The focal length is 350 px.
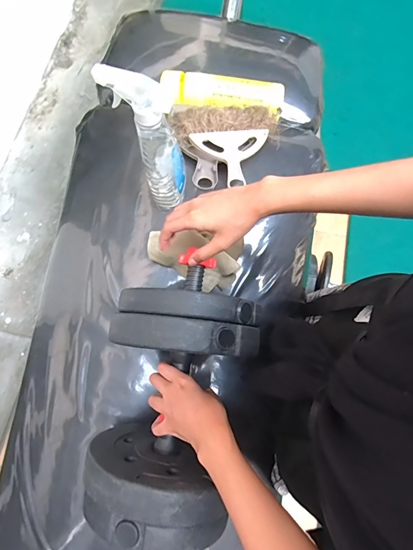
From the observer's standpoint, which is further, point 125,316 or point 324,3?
point 324,3

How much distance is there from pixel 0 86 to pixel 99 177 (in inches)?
61.10

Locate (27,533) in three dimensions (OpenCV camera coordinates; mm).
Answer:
(-266, 383, 525)

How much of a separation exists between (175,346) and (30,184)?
111.2 centimetres

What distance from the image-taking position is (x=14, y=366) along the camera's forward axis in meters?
1.151

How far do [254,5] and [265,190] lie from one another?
1.711 meters

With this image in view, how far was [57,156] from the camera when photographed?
1.269m

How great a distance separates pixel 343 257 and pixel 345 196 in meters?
0.889

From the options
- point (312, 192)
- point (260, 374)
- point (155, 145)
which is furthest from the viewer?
point (155, 145)

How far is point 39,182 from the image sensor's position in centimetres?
124.2

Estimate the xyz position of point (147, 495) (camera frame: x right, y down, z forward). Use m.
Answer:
(-0.060, 0.224, 0.360)

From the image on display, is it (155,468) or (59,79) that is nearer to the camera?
(155,468)

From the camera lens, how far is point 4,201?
1.225 m

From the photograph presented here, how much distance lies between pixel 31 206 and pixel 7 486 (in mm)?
925

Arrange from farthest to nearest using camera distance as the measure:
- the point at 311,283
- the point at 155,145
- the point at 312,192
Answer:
the point at 311,283 > the point at 155,145 > the point at 312,192

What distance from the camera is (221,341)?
1.286 ft

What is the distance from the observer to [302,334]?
1.421 ft

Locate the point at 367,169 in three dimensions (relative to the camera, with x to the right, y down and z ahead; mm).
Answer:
(163, -107, 359)

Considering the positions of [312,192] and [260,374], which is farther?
[260,374]

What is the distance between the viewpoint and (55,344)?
584mm

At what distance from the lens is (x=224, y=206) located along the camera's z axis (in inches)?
16.02

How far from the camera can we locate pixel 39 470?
1.747ft

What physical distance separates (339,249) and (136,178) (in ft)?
2.659
